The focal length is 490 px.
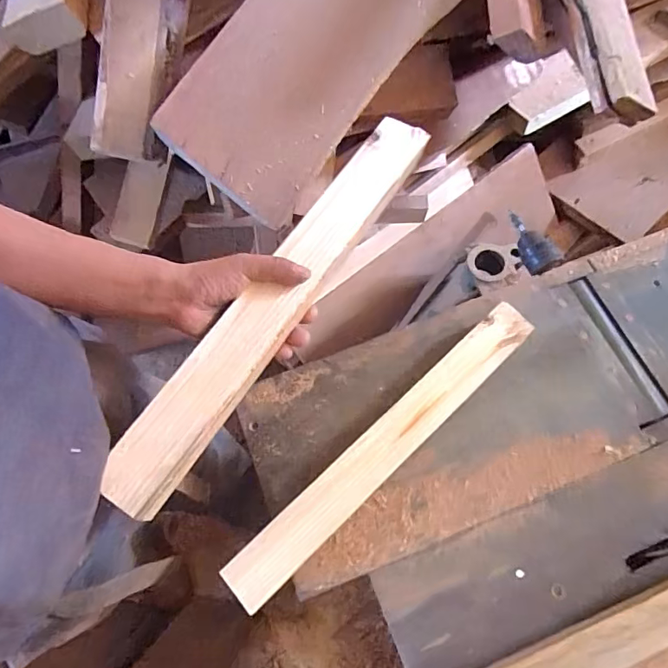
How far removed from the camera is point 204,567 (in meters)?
1.189

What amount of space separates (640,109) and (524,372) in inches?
16.83

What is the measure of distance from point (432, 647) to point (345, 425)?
0.260 metres

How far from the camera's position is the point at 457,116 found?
96.5 cm

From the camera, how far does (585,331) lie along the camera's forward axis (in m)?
0.667

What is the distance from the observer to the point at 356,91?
710 millimetres

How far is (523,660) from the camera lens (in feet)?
1.623

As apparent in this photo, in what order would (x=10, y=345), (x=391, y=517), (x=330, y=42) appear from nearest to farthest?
(x=10, y=345)
(x=391, y=517)
(x=330, y=42)

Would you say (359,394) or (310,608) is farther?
(310,608)

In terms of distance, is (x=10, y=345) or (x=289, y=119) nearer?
(x=10, y=345)

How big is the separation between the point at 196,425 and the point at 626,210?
45.80 inches

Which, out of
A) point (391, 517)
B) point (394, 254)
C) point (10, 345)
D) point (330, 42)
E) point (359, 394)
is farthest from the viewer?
point (394, 254)

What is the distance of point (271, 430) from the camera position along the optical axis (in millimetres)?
623

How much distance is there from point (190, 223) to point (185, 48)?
0.981 feet

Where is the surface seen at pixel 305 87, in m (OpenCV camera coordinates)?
(-0.040, -0.347, 0.696)

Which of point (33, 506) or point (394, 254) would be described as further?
point (394, 254)

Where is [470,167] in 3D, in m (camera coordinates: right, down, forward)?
(0.295, -0.361, 1.076)

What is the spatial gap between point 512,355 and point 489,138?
59.7cm

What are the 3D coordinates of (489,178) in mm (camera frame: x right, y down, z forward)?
(344, -344, 1092)

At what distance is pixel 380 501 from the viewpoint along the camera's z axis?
1.928 feet

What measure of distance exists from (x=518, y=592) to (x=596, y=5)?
2.510 ft

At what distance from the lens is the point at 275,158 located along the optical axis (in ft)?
2.254

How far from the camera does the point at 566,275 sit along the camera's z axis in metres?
0.701
